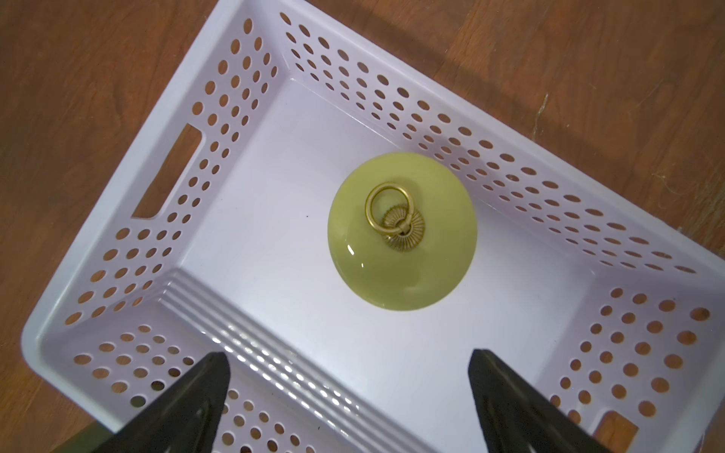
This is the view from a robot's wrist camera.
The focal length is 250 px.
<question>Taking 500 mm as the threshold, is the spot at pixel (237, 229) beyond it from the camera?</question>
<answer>No</answer>
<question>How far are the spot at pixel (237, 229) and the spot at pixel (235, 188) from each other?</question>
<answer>Estimated: 3.3 cm.</answer>
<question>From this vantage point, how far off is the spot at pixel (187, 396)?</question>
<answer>About 7.5 cm from the camera.</answer>
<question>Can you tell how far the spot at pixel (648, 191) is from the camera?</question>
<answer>21.4 cm from the camera.</answer>
